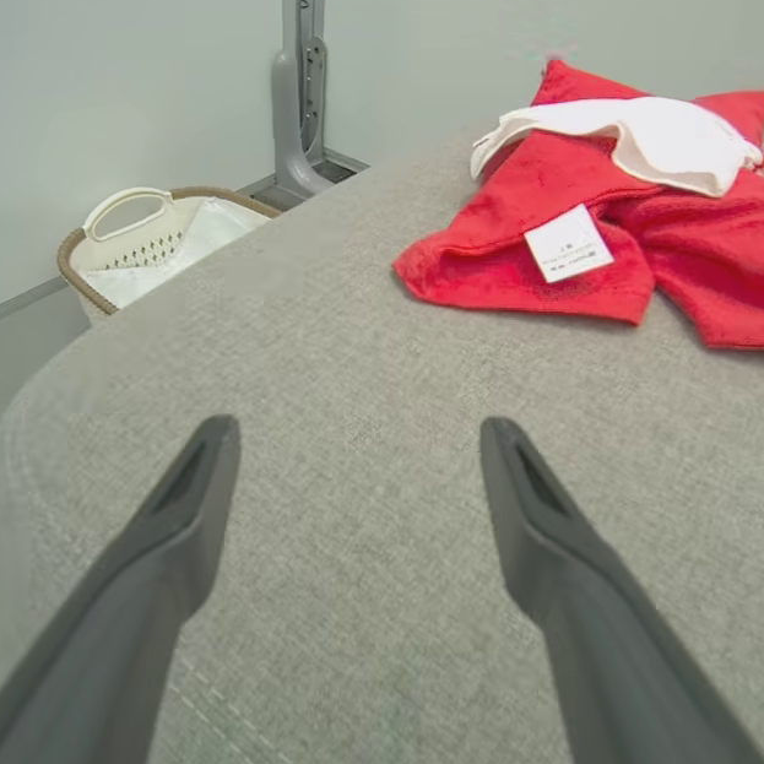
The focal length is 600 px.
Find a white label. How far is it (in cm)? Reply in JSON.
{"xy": [568, 247], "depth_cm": 23.7}
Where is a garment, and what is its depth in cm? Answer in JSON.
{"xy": [742, 253], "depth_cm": 23.2}
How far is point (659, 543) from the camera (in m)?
0.18
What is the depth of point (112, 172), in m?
0.65
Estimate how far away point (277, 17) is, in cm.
70.8
